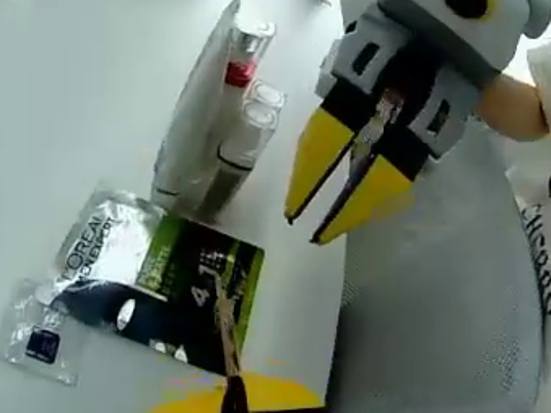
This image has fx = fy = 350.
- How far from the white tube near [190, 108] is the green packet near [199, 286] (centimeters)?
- 13.7 cm.
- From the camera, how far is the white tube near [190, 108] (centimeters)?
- 19.3 cm.
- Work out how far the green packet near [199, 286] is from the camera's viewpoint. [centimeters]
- 25.6 cm.
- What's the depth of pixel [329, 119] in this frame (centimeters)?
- 14.6 cm.
